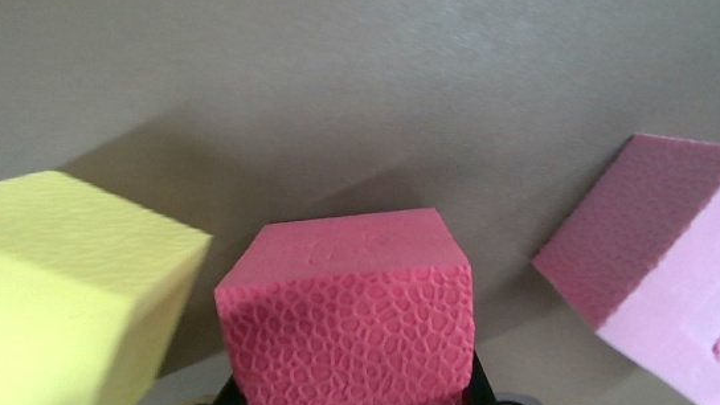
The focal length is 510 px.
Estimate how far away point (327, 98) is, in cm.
17.3
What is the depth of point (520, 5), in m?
0.17
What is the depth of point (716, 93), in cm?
17.8
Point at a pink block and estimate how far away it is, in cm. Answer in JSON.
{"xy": [347, 311], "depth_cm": 12.1}
